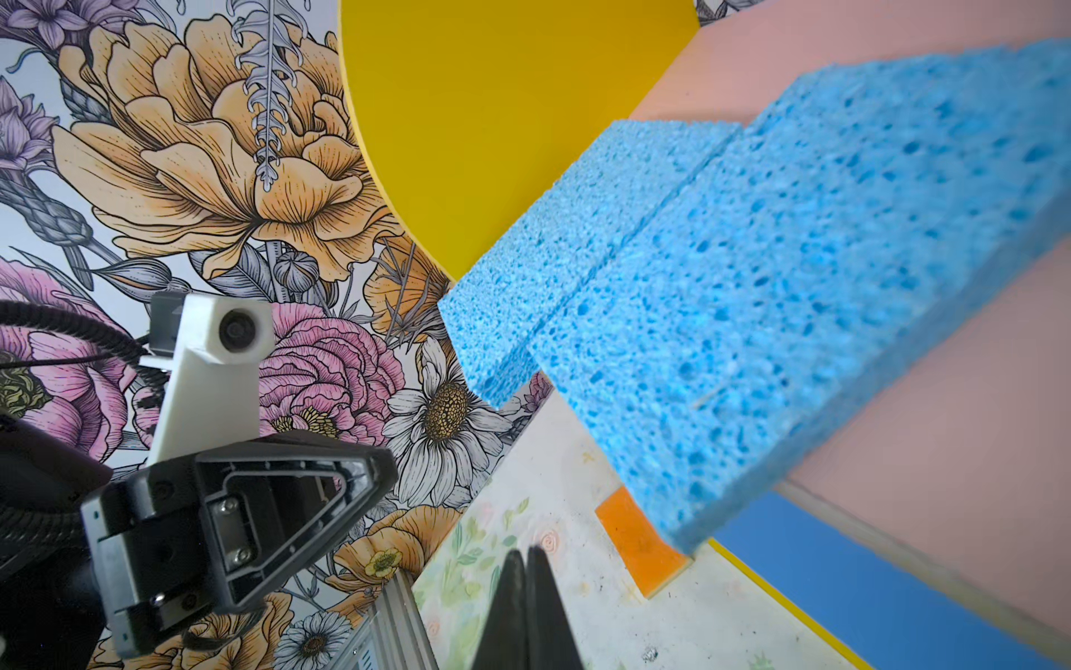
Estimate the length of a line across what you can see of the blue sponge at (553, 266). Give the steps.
Actual size ≈ 12.3 cm
Endpoints: (460, 365), (690, 123)
Size in the image = √((690 − 460)² + (365 − 123)²) = 334 px
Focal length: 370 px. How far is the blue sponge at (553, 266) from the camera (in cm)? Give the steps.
Distance = focal length × actual size ÷ size in the image = 370 × 12.3 ÷ 334 = 13.6 cm
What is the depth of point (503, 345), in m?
0.139
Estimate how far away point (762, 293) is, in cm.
8.8
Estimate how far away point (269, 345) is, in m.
0.210
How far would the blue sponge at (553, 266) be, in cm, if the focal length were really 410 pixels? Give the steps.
Distance = focal length × actual size ÷ size in the image = 410 × 12.3 ÷ 334 = 15.1 cm
